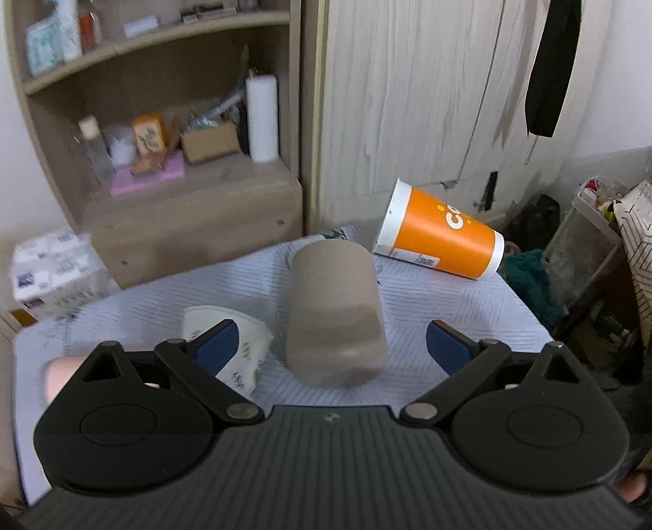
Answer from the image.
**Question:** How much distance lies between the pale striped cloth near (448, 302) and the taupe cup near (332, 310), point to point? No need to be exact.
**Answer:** 159mm

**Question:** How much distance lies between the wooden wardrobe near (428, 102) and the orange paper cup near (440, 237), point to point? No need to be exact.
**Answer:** 369mm

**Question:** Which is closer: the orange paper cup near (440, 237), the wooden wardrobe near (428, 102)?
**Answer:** the orange paper cup

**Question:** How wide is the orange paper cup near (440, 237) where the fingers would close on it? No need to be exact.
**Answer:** 68mm

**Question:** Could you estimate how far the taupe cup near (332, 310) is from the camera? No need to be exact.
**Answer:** 205mm

